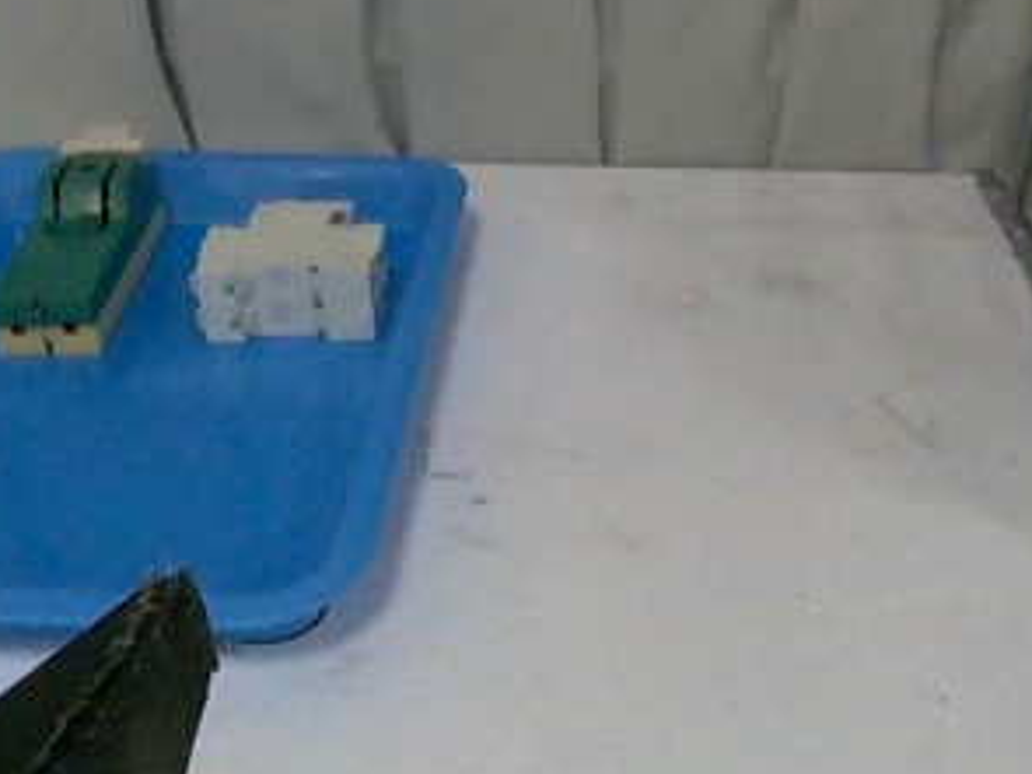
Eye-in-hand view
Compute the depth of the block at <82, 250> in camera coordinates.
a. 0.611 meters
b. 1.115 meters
a.
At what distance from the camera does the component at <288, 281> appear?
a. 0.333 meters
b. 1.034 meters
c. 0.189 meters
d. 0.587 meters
d.
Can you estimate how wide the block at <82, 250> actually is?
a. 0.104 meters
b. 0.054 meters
b.
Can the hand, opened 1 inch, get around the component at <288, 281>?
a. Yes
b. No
b.
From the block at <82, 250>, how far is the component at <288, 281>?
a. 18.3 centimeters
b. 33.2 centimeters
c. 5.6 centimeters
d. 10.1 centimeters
d.
